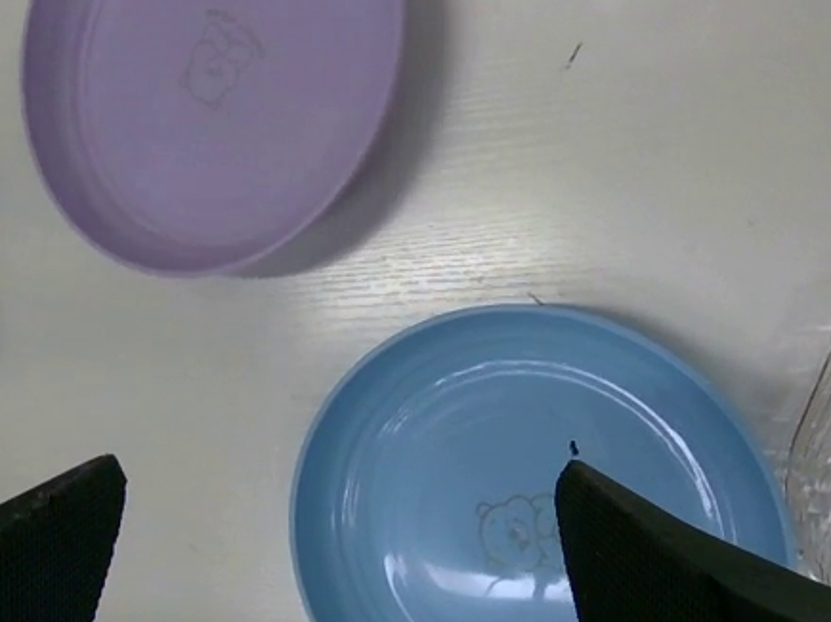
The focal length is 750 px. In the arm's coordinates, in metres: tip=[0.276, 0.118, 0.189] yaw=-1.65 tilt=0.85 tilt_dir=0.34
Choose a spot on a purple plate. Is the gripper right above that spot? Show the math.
Purple plate: at (216, 88)
Where the gripper would land: (532, 380)
Error right in the image ≈ -0.152 m
Error up in the image ≈ 0.130 m
Image right, in the arm's axes = (cos(yaw), sin(yaw)) = (cos(-1.65), sin(-1.65)) = (-0.079, -0.997)
Image up, in the arm's axes = (-sin(yaw), cos(yaw)) = (0.997, -0.079)
Move = error right × image right + error up × image up = -0.152 × (-0.079, -0.997) + 0.130 × (0.997, -0.079) = (0.142, 0.141) m
Target = tip + move = (0.276, 0.118) + (0.142, 0.141) = (0.418, 0.259) m
Length of the move = √(0.142² + 0.141²) = 0.200 m
Lined up (within 0.02 m)? 0.200 ≥ 0.02, so no
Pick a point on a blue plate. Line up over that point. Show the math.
Blue plate: at (539, 535)
Where the gripper would land: (532, 380)
Error right in the image ≈ 0.003 m
Error up in the image ≈ -0.066 m
Image right, in the arm's axes = (cos(yaw), sin(yaw)) = (cos(-1.65), sin(-1.65)) = (-0.079, -0.997)
Image up, in the arm's axes = (-sin(yaw), cos(yaw)) = (0.997, -0.079)
Move = error right × image right + error up × image up = 0.003 × (-0.079, -0.997) + (-0.066) × (0.997, -0.079) = (-0.066, 0.002) m
Target = tip + move = (0.276, 0.118) + (-0.066, 0.002) = (0.210, 0.120) m
Length of the move = √((-0.066)² + 0.002²) = 0.066 m
Lined up before the move (within 0.02 m)? 0.066 ≥ 0.02, so no
